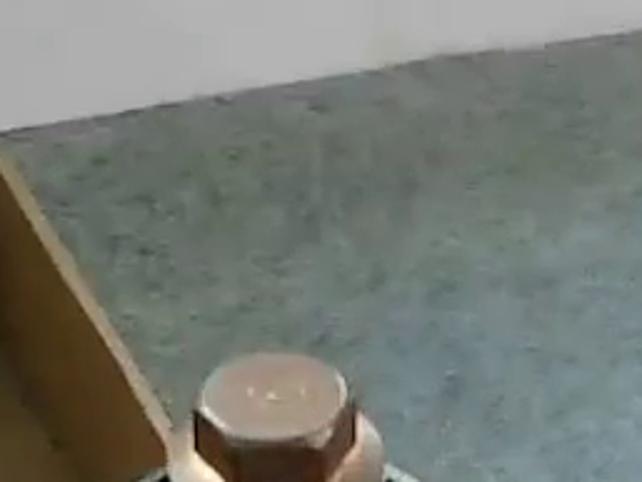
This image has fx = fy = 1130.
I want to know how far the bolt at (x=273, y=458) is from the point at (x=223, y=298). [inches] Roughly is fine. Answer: About 12 inches.
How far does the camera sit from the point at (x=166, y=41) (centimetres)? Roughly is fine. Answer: I'd estimate 49 centimetres.
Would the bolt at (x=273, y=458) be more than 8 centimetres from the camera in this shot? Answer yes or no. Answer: yes
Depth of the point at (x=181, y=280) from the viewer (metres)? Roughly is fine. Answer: Roughly 0.43 metres from the viewpoint.
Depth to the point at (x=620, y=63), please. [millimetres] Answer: Looks like 644 millimetres.
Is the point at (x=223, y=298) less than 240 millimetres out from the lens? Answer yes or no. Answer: no
